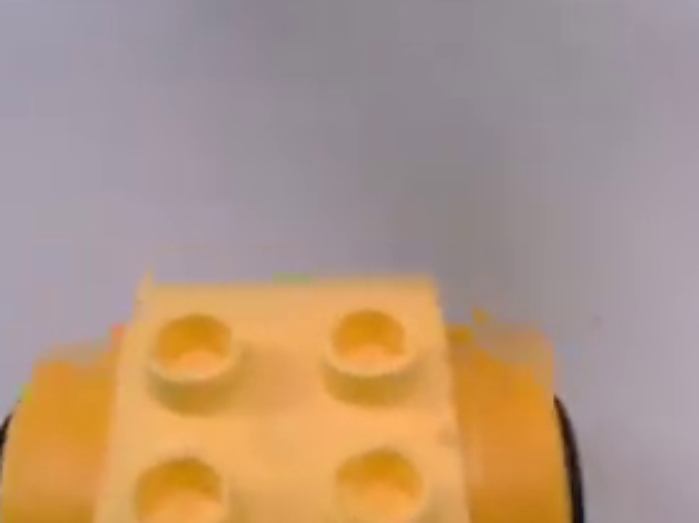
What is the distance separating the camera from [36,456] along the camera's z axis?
96mm

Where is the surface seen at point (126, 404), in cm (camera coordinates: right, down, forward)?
(-2.0, 1.3, 9.2)

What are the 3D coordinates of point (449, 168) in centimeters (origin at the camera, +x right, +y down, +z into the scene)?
(1.9, -1.7, 18.1)

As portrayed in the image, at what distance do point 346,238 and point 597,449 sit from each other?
0.06 meters

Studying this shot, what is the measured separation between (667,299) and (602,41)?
0.08m

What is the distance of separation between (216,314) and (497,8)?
0.15 meters

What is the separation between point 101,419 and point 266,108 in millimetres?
106

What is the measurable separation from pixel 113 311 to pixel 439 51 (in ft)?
0.31

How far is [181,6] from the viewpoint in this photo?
22.1cm

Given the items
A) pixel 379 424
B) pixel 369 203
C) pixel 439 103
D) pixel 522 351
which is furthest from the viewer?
pixel 439 103

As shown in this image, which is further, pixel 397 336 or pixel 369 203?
pixel 369 203

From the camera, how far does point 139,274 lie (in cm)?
16.1

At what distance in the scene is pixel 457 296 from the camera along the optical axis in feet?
0.52

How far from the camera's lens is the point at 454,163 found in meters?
0.18

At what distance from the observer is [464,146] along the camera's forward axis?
0.19 m

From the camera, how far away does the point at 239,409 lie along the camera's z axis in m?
0.09

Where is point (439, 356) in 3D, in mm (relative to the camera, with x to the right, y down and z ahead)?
(9, 9, 96)

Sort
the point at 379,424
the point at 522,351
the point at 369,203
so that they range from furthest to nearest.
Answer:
1. the point at 369,203
2. the point at 522,351
3. the point at 379,424

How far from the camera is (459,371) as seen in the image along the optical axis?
0.10m

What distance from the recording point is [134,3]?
22.2 cm

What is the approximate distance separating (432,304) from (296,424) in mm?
20

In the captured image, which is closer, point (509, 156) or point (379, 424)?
point (379, 424)

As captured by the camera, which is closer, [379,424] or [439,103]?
[379,424]
